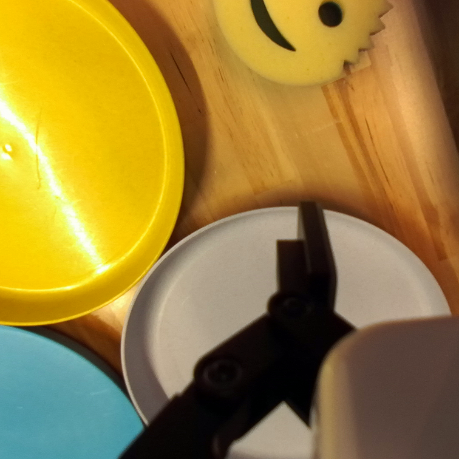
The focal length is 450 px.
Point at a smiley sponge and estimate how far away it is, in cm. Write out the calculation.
Location: (296, 38)
Edge pixels: (228, 42), (370, 42)
Size in pixels = 370 − 228 = 142 px
Real size ≈ 9.0 cm
Depth = focal length × real size ÷ size in pixels = 450 × 9.0 ÷ 142 = 28.5 cm
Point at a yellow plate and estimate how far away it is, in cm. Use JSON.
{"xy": [24, 157], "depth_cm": 30.9}
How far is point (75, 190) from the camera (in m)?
0.317
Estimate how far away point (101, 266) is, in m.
0.337
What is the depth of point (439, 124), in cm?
30.3
